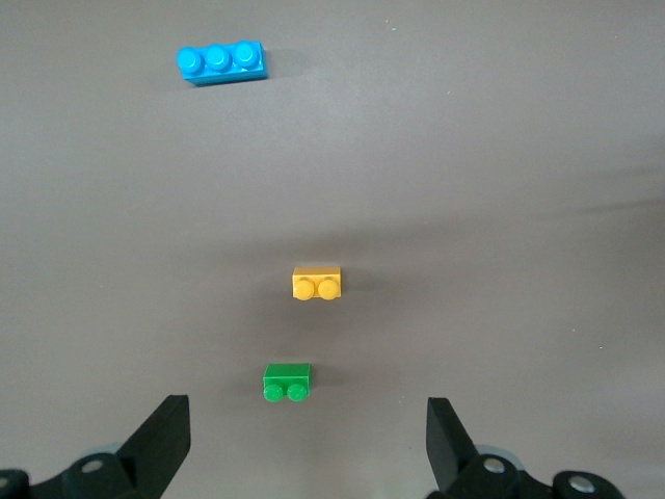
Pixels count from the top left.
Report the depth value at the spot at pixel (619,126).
0.517 meters
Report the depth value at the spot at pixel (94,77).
0.488 meters
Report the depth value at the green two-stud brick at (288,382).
0.550 meters
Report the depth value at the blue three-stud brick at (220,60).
0.443 meters
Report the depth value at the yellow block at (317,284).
0.517 meters
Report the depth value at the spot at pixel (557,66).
0.498 meters
